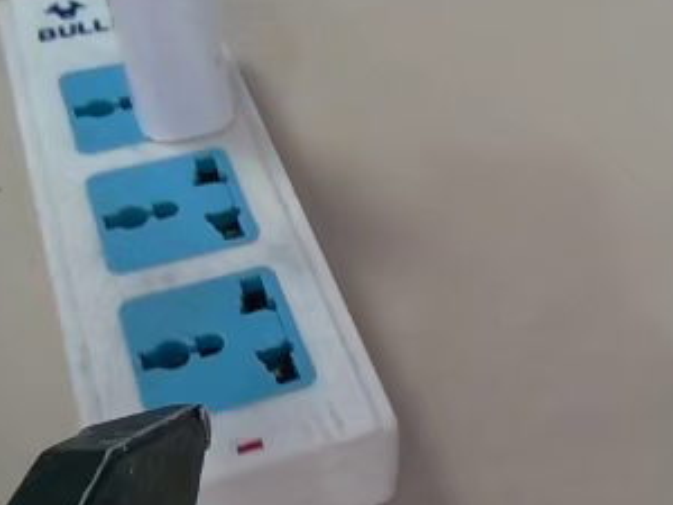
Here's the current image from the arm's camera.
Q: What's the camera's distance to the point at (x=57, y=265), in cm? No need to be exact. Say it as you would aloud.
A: twenty centimetres
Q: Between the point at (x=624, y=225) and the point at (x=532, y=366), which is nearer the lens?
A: the point at (x=532, y=366)
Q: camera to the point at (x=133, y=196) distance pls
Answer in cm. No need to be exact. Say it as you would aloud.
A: twenty-two centimetres
